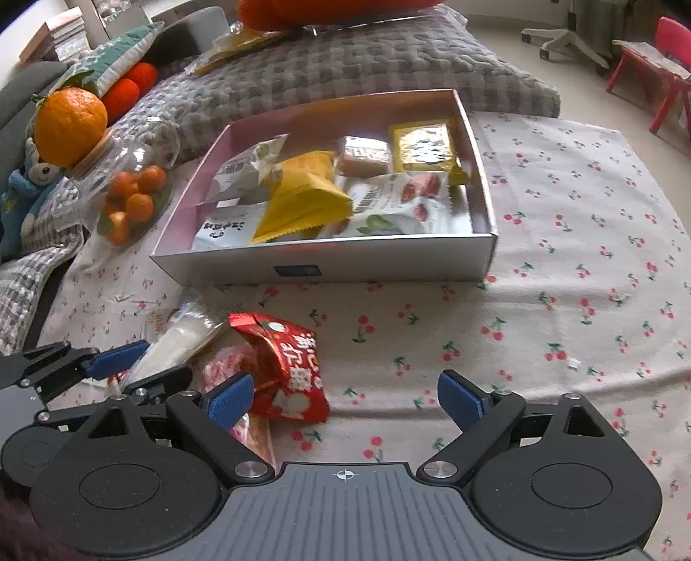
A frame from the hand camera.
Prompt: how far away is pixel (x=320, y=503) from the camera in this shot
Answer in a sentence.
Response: Relative to the camera, pixel (x=320, y=503) sits at a depth of 49 millimetres.

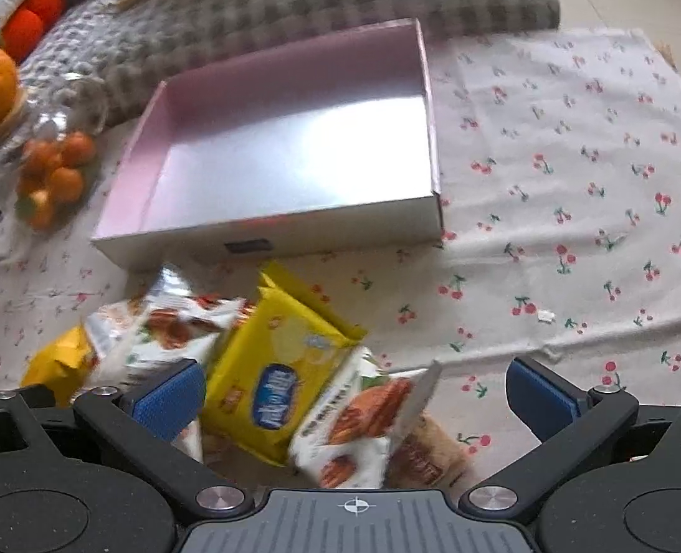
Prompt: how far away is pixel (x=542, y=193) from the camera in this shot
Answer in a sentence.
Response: Relative to the camera, pixel (x=542, y=193) sits at a depth of 279 millimetres.

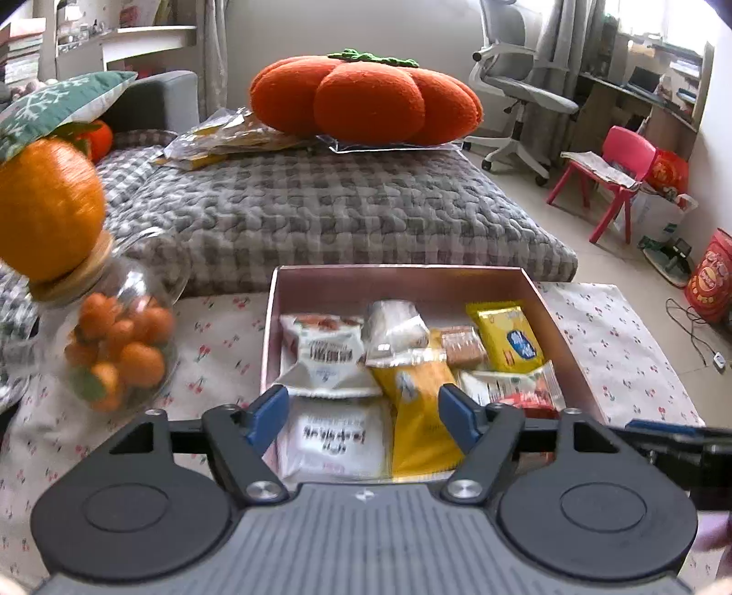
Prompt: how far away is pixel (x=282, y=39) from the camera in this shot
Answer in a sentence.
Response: Relative to the camera, pixel (x=282, y=39) sits at a depth of 1397 millimetres.

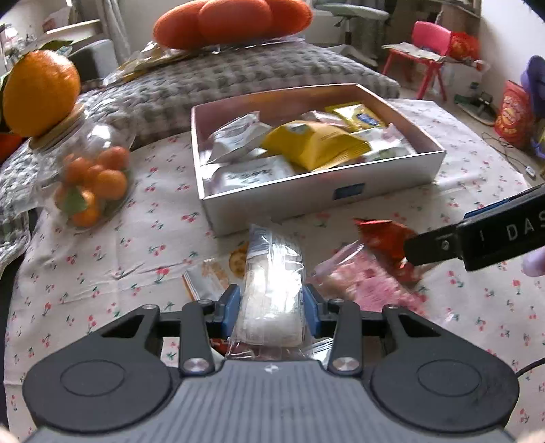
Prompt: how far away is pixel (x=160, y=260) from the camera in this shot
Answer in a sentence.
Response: Relative to the camera, pixel (x=160, y=260) sits at a depth of 211 millimetres.

